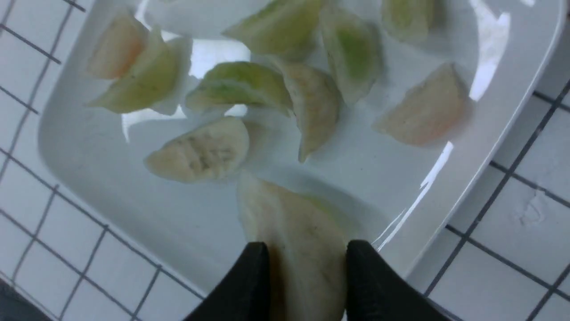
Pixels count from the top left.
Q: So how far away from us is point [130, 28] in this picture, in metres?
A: Around 0.250 m.
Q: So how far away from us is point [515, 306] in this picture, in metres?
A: Around 0.208 m.
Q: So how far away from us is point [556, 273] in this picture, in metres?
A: Around 0.202 m.
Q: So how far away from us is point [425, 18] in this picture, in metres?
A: Around 0.201 m.
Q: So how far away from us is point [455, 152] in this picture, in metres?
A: Around 0.202 m.
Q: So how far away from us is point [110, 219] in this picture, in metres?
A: Around 0.253 m.
